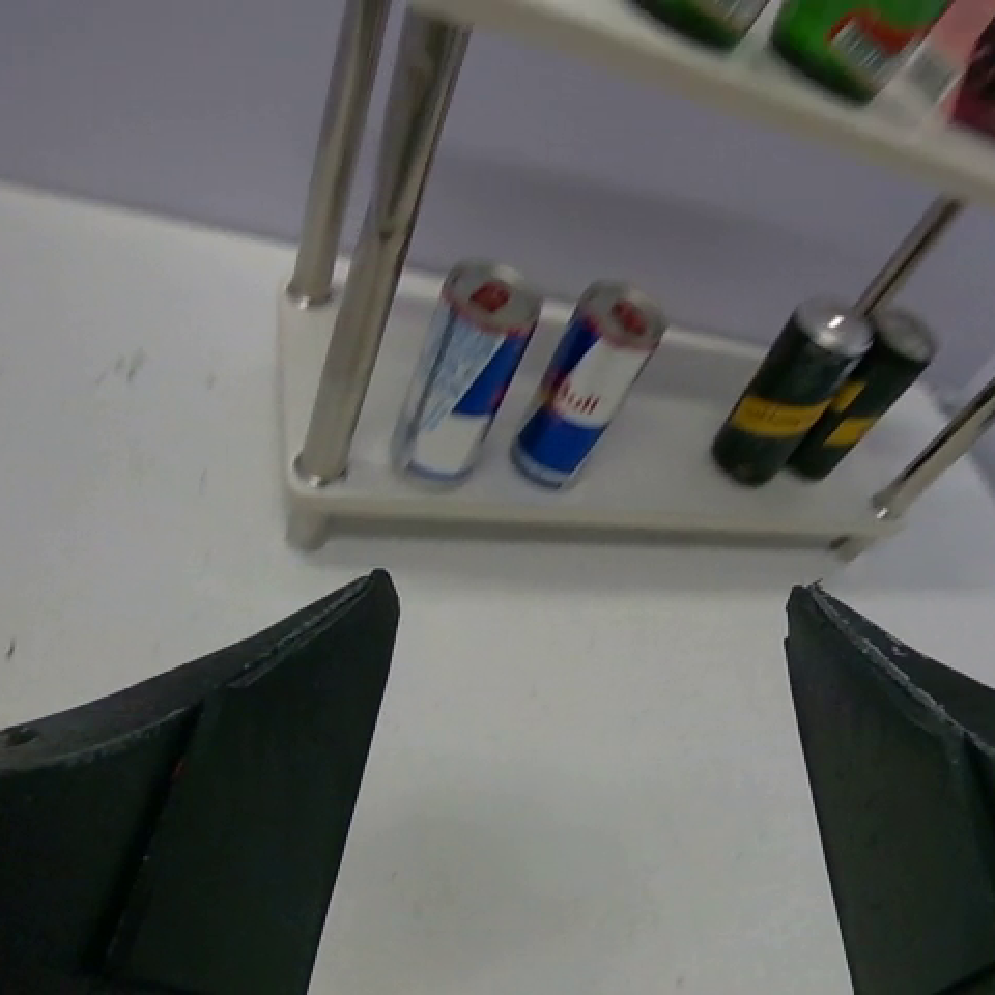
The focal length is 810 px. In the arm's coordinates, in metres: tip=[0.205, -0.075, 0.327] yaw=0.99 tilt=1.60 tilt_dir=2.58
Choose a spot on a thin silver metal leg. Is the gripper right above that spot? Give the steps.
Thin silver metal leg: pixel (432, 46)
Going straight down, the gripper lands at: (320, 961)
Gap right in the picture ≈ -0.067 m (as if seen from straight overhead; perspective puts the point's pixel right of the landing spot)
Gap up in the picture ≈ 0.238 m
Picture right, in the arm's axes = (cos(yaw), sin(yaw)) = (cos(0.99), sin(0.99)) = (0.549, 0.836)
Picture up, in the arm's axes = (-sin(yaw), cos(yaw)) = (-0.836, 0.549)
Move = gap right × picture right + gap up × picture up = -0.067 × (0.549, 0.836) + 0.238 × (-0.836, 0.549) = (-0.236, 0.075) m
Target = tip + move = (0.205, -0.075) + (-0.236, 0.075) = (-0.031, 0.000) m
Distance to move = √((-0.236)² + 0.075²) = 0.248 m
Lined up (within 0.02 m)? 0.248 ≥ 0.02, so no
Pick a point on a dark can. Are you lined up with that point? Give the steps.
Dark can: pixel (823, 336)
Going straight down, the gripper lands at: (320, 961)
Gap right in the picture ≈ 0.204 m
Gap up in the picture ≈ 0.348 m
Picture right, in the arm's axes = (cos(yaw), sin(yaw)) = (cos(0.99), sin(0.99)) = (0.549, 0.836)
Picture up, in the arm's axes = (-sin(yaw), cos(yaw)) = (-0.836, 0.549)
Move = gap right × picture right + gap up × picture up = 0.204 × (0.549, 0.836) + 0.348 × (-0.836, 0.549) = (-0.179, 0.362) m
Target = tip + move = (0.205, -0.075) + (-0.179, 0.362) = (0.026, 0.287) m
Distance to move = √((-0.179)² + 0.362²) = 0.404 m
Lined up (within 0.02 m)? 0.404 ≥ 0.02, so no
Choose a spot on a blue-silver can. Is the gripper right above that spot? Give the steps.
Blue-silver can: pixel (616, 326)
Going straight down, the gripper lands at: (320, 961)
Gap right in the picture ≈ 0.060 m
Gap up in the picture ≈ 0.286 m
Picture right, in the arm's axes = (cos(yaw), sin(yaw)) = (cos(0.99), sin(0.99)) = (0.549, 0.836)
Picture up, in the arm's axes = (-sin(yaw), cos(yaw)) = (-0.836, 0.549)
Move = gap right × picture right + gap up × picture up = 0.060 × (0.549, 0.836) + 0.286 × (-0.836, 0.549) = (-0.206, 0.207) m
Target = tip + move = (0.205, -0.075) + (-0.206, 0.207) = (-0.001, 0.132) m
Distance to move = √((-0.206)² + 0.207²) = 0.292 m
Lined up (within 0.02 m)? 0.292 ≥ 0.02, so no
